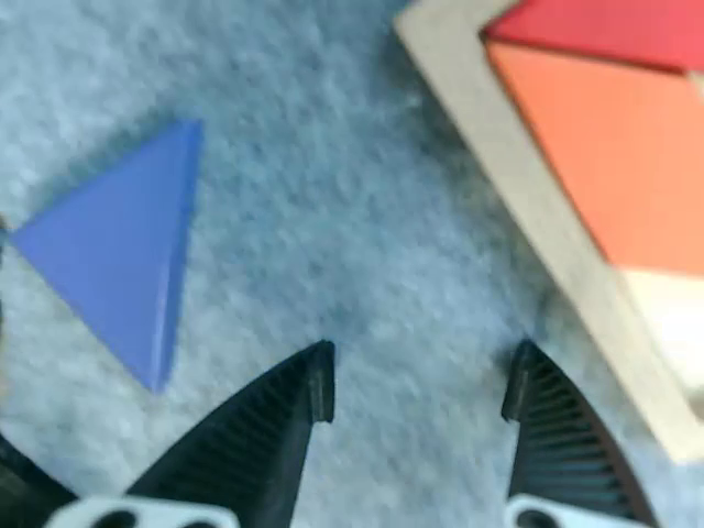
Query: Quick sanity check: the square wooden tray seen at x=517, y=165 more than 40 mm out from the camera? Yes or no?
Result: yes
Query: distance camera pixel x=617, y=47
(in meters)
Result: 0.073 m
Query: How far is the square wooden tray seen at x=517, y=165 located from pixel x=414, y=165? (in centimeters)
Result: 1.9 cm
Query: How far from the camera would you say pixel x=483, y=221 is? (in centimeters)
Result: 9.5 cm
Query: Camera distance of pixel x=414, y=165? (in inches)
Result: 3.6 in
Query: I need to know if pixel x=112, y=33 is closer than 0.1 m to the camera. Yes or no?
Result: yes
